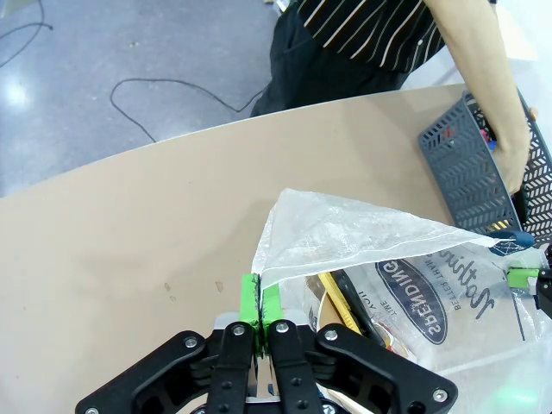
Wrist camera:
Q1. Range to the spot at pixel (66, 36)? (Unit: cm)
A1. It's about 123.3 centimeters away.

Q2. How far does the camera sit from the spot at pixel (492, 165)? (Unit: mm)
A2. It's 281 millimeters away.

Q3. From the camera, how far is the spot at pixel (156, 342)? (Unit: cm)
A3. Approximately 31.0 centimeters.

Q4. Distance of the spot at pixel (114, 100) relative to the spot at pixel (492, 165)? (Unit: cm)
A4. Around 150.0 centimeters, point to point.

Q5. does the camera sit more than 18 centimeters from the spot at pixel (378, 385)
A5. No.

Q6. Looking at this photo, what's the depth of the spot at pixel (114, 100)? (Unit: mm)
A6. Close to 1251 millimeters.

